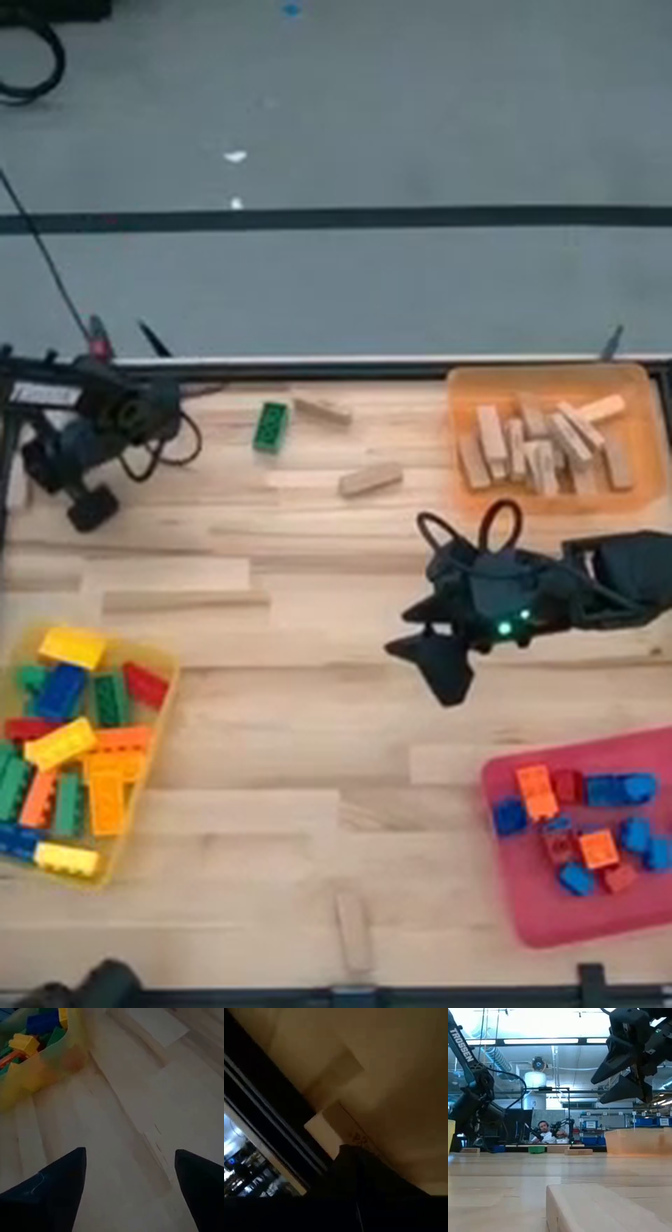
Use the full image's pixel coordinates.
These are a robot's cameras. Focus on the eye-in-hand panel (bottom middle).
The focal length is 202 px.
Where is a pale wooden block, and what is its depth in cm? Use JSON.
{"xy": [336, 1123], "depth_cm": 10.6}
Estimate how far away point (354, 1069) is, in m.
0.087
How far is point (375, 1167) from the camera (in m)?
0.079
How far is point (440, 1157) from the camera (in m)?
0.087
